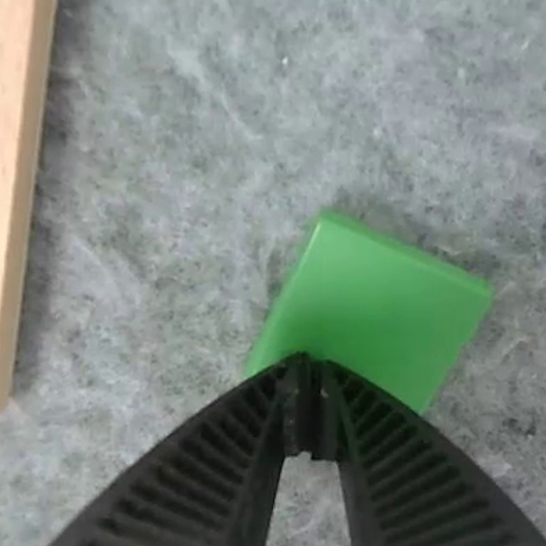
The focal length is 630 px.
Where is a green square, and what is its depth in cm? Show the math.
Position in the image: (371, 304)
Endpoints: (283, 288), (450, 367)
Apparent size = √((450 − 283)² + (367 − 288)²) = 185 px
True size ≈ 3.6 cm
Depth = focal length × true size ÷ apparent size = 630 × 3.6 ÷ 185 = 12.3 cm
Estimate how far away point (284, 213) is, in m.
0.120
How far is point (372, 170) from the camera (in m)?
0.121
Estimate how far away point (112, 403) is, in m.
0.122
